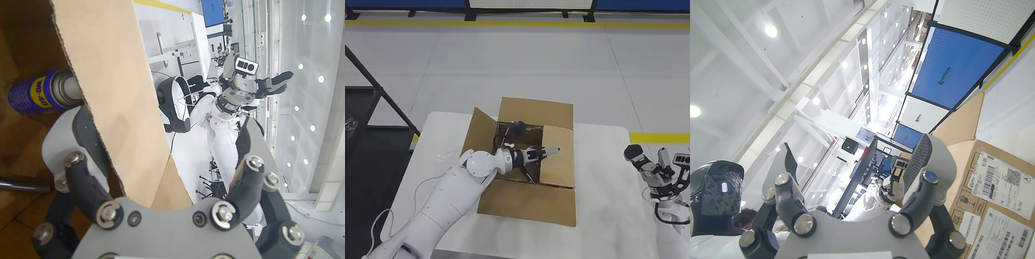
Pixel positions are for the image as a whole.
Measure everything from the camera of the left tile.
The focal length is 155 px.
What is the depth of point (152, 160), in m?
0.193
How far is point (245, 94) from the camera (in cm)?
35.3
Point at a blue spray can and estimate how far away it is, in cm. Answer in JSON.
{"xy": [37, 95], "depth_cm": 15.4}
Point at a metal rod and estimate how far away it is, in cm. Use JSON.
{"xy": [5, 182], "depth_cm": 16.1}
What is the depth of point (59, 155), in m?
0.076
